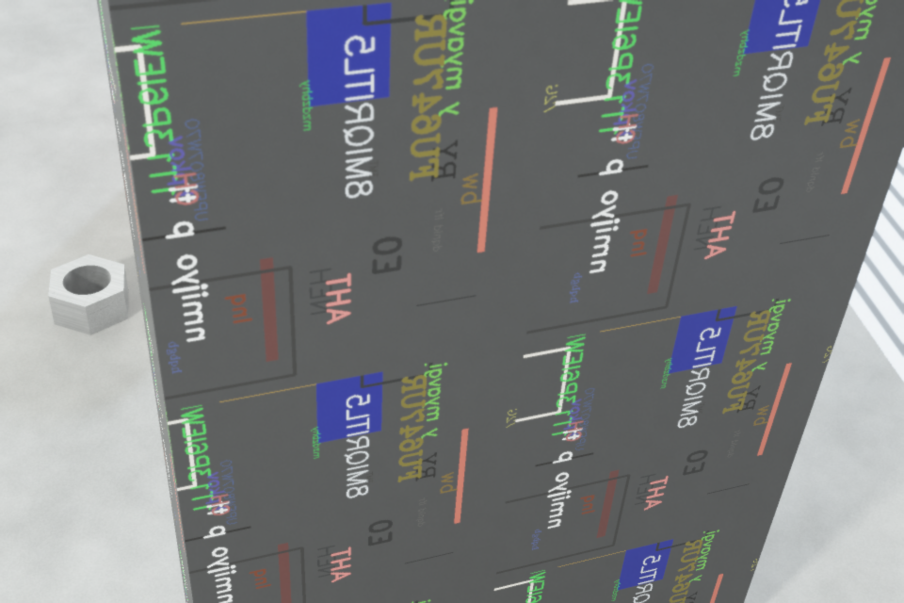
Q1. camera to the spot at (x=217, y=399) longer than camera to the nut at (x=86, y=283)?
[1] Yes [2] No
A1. 2

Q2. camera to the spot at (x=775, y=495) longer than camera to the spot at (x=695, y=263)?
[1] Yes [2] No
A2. 1

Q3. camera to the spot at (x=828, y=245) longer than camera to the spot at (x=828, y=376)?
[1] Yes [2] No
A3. 2

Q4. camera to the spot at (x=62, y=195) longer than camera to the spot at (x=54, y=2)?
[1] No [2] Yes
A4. 1

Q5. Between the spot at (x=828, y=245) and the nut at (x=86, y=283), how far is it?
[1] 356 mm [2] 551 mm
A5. 1

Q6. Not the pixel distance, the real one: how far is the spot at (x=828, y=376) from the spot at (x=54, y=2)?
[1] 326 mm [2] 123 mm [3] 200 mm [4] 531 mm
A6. 4

